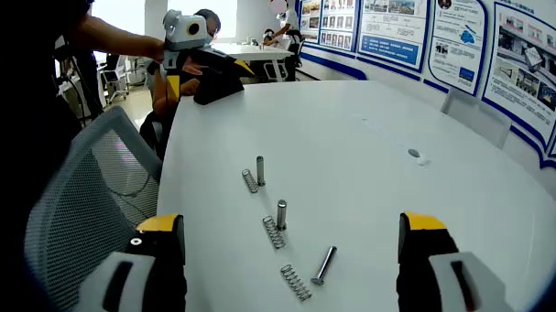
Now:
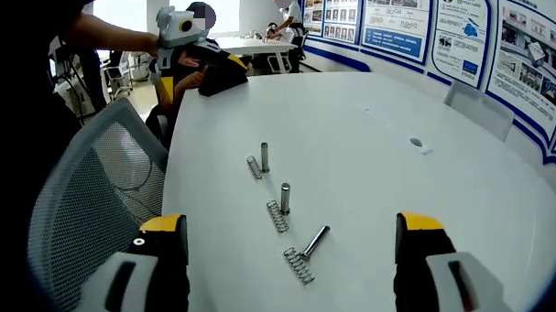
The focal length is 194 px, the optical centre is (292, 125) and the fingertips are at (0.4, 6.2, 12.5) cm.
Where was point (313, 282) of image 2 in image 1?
[311, 298]
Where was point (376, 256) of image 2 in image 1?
[375, 269]
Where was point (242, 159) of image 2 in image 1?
[237, 172]
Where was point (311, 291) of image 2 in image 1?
[309, 307]
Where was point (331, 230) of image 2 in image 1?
[338, 250]
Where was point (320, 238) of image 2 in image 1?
[328, 260]
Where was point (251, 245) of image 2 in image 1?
[247, 261]
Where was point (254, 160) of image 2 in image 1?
[249, 173]
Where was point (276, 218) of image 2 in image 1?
[272, 234]
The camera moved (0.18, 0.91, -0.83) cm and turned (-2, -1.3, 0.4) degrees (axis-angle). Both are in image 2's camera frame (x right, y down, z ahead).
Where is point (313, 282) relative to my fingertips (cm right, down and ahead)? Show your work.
In image 1: (311, 298)
Lens distortion: too large to triangulate
Estimated depth ≈ 17.1 cm
Right of the camera ≈ 2.6 cm
Down from the camera ≈ 18.4 cm
From the fingertips = (right, down, depth) − fingertips = (2.6, 18.4, 17.1) − (0.4, 6.2, 12.5) = (2.2, 12.2, 4.6) cm
Between the fingers? no
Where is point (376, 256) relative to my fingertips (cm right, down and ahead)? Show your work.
In image 1: (375, 269)
Lens distortion: too large to triangulate
Estimated depth ≈ 19.6 cm
Right of the camera ≈ 11.2 cm
Down from the camera ≈ 17.5 cm
From the fingertips = (right, down, depth) − fingertips = (11.2, 17.5, 19.6) − (0.4, 6.2, 12.5) = (10.8, 11.3, 7.1) cm
Between the fingers? no
